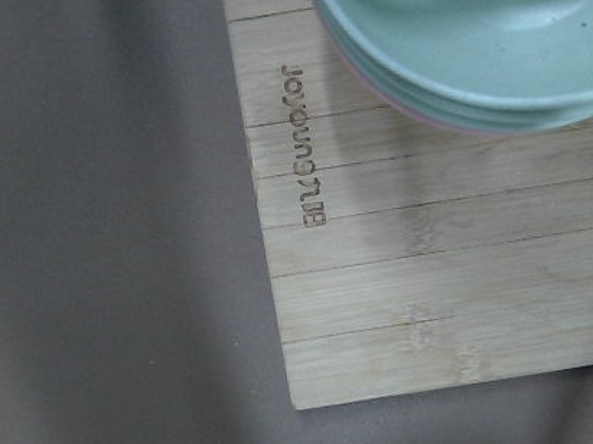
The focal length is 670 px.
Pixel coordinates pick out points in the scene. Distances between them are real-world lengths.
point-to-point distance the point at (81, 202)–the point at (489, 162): 187 mm.
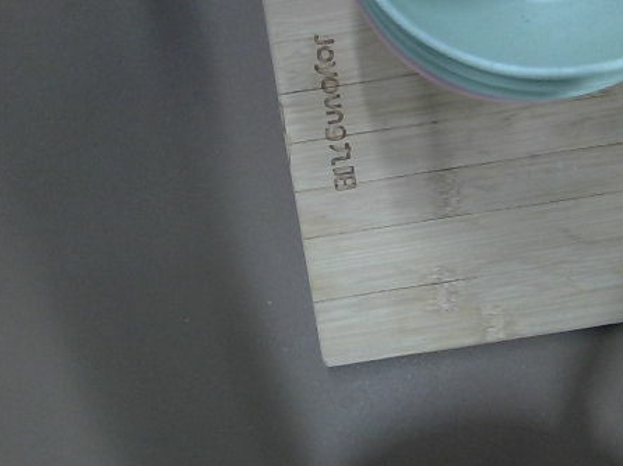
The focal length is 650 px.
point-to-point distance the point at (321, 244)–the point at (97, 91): 130 mm.
